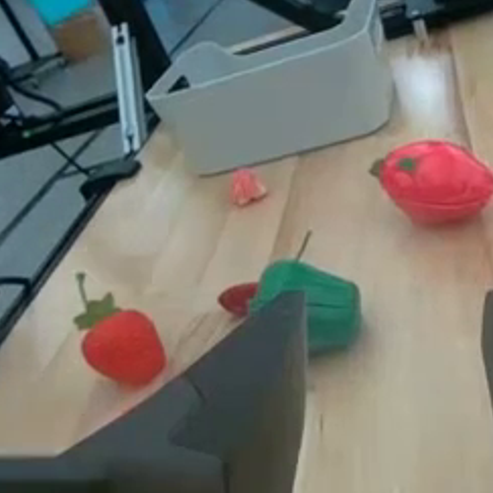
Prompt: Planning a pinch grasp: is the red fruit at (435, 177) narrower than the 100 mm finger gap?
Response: Yep

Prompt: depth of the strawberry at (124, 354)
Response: Depth: 0.353 m.

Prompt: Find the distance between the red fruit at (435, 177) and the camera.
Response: The red fruit at (435, 177) sits about 0.370 m away.

